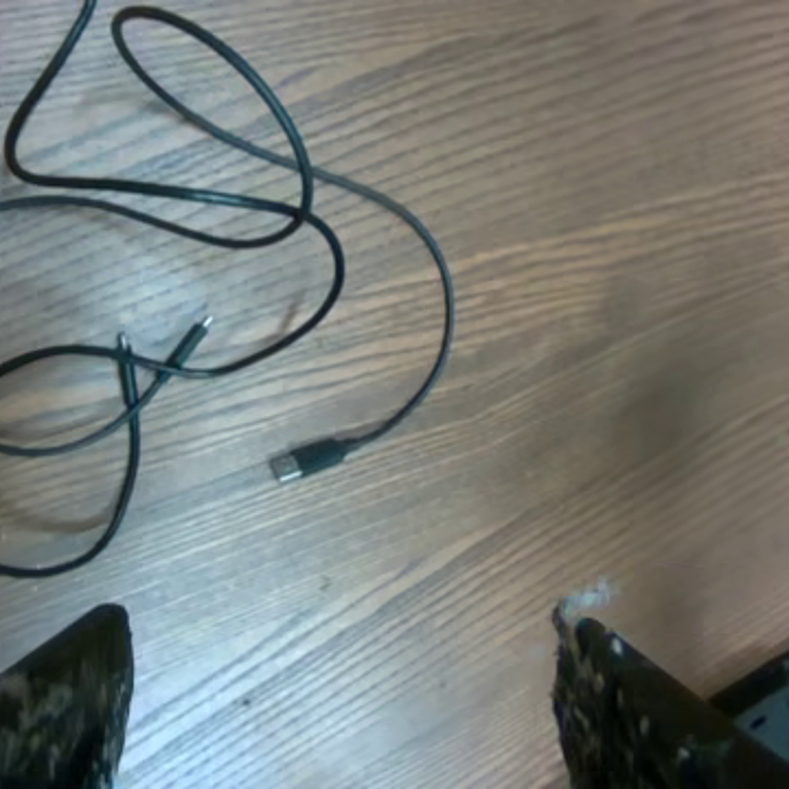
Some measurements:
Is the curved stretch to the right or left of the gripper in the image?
left

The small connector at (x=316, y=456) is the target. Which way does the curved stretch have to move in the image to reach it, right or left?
right

